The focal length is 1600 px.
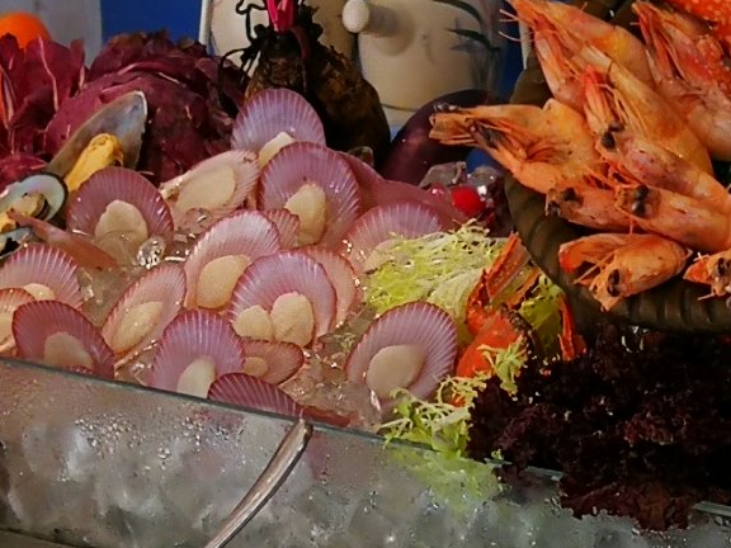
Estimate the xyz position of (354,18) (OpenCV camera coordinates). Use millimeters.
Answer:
(-16, -373, 2325)

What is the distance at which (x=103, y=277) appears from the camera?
133cm

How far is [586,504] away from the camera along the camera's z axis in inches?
35.8

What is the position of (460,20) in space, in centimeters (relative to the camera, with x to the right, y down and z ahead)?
(15, -39, 247)

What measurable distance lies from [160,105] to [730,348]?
756 millimetres

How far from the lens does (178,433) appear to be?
3.39ft

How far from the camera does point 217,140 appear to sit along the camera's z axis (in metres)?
1.59

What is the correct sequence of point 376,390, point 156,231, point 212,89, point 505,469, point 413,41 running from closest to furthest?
point 505,469 → point 376,390 → point 156,231 → point 212,89 → point 413,41

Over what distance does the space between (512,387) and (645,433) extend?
0.52 ft

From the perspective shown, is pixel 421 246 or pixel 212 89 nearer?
pixel 421 246

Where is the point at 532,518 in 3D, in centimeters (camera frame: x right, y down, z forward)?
(10, 15, 95)

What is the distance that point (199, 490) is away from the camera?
1061mm

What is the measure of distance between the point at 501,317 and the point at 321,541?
23 centimetres

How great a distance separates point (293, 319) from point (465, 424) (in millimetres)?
210

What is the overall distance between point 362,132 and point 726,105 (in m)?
0.65

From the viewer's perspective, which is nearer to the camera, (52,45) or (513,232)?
(513,232)

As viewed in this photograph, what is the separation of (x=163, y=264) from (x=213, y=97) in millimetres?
386

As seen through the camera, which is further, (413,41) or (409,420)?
(413,41)

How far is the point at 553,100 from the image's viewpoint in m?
1.06

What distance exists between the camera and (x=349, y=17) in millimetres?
2329

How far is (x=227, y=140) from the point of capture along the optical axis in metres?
1.57

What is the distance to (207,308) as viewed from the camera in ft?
4.12

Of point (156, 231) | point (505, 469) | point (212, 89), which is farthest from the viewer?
point (212, 89)
